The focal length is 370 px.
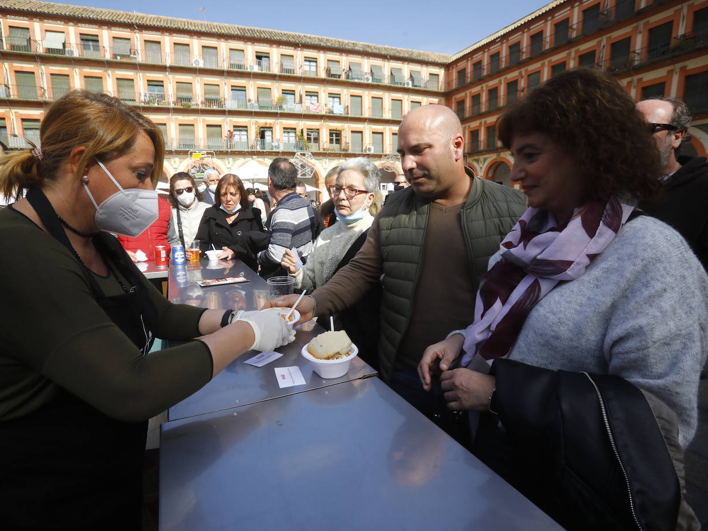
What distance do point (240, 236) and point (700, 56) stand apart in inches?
846

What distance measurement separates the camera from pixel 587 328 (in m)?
1.08

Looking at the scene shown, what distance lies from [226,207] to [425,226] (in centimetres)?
335

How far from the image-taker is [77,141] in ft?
3.59

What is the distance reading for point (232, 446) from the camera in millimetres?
1039

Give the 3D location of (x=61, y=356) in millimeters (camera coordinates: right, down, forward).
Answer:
(-669, 209, 834)

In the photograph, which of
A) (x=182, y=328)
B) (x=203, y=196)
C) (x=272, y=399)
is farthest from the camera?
(x=203, y=196)

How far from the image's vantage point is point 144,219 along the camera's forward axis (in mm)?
1403

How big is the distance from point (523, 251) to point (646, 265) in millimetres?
348

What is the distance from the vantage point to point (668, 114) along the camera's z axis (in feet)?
7.79

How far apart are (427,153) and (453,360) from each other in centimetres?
109

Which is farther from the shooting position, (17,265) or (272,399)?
(272,399)

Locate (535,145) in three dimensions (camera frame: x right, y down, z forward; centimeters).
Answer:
(62, -41, 130)

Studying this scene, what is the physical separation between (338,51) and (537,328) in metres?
31.2

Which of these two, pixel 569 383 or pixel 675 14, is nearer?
pixel 569 383

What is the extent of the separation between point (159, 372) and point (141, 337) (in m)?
0.48

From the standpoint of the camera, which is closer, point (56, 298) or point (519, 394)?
point (56, 298)

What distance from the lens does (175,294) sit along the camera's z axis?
2.74 meters

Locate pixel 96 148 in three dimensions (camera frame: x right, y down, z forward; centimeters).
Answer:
(-78, -36, 111)

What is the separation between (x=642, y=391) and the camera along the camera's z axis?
942mm

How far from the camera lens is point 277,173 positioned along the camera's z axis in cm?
380

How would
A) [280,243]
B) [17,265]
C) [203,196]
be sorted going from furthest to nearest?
[203,196], [280,243], [17,265]

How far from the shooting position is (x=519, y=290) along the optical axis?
1251mm
